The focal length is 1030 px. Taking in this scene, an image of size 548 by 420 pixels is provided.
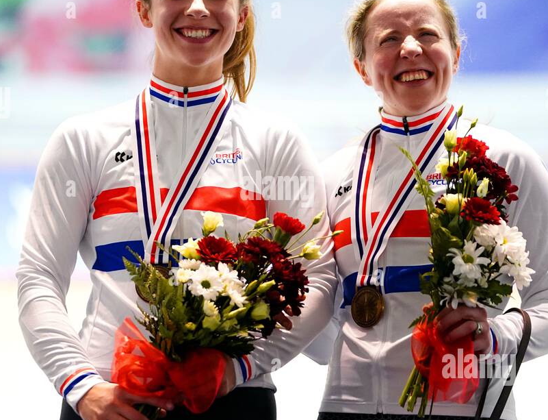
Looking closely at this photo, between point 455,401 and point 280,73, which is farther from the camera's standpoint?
point 280,73

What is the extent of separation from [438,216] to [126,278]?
0.75m

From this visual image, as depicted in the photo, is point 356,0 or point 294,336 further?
point 356,0

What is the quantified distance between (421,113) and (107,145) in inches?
32.6

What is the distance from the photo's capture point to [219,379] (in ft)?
7.34

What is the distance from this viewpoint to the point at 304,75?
5.49 metres

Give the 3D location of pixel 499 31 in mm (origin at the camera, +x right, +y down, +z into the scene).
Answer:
(1257, -997, 5766)

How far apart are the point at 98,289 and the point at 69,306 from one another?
310cm

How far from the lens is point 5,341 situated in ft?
17.3

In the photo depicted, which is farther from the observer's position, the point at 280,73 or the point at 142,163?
the point at 280,73

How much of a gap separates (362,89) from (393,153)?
116 inches

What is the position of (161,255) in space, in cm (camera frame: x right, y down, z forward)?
(-26, 11, 243)

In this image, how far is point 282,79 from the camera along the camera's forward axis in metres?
5.51

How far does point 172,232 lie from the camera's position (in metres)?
2.45

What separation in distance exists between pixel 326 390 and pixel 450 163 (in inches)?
25.6

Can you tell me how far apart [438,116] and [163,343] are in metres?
1.00

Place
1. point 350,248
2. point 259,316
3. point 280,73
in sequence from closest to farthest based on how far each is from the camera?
point 259,316 → point 350,248 → point 280,73

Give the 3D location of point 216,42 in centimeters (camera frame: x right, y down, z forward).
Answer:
(-15, -43, 262)

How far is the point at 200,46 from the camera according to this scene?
8.53 ft

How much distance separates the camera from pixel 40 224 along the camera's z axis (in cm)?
251

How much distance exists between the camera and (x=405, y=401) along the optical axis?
2.42 m

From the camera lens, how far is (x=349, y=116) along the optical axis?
18.1 ft

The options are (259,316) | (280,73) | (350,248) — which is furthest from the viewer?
(280,73)
